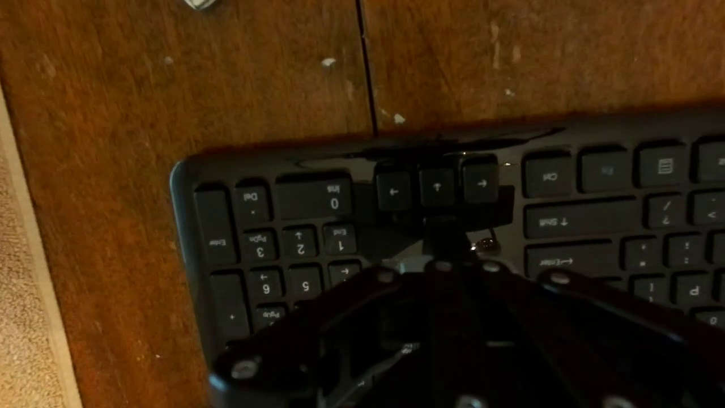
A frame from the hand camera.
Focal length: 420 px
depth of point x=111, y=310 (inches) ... 9.1
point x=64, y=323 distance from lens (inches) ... 9.2
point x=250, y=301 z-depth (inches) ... 8.0
